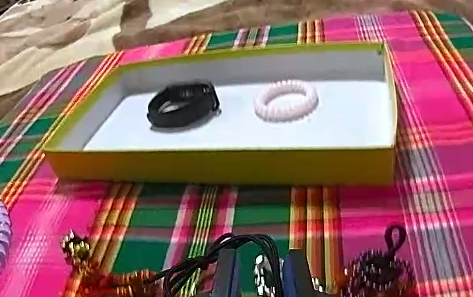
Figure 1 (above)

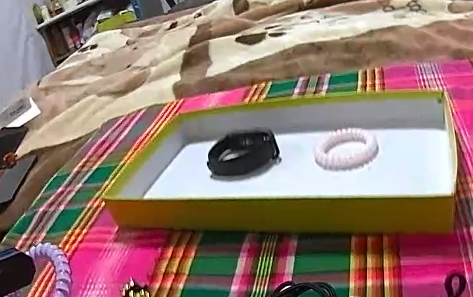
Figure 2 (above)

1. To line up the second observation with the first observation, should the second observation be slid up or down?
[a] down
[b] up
b
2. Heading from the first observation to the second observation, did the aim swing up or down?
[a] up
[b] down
a
